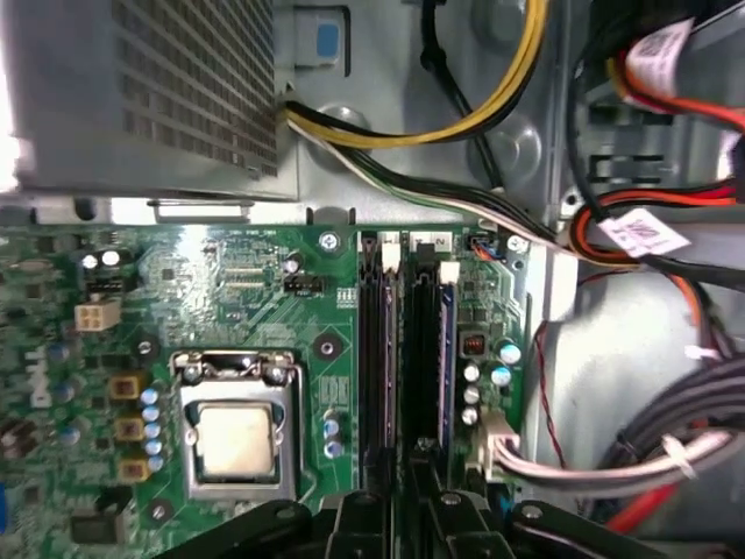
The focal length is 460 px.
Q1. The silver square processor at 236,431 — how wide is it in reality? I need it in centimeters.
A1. It measures about 3.1 centimeters.

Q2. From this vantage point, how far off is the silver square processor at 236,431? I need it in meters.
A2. I'd say 0.190 meters.

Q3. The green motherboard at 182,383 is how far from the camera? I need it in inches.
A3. Estimated at 7.4 inches.

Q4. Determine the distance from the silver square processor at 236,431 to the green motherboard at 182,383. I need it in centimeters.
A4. ~3.0 centimeters

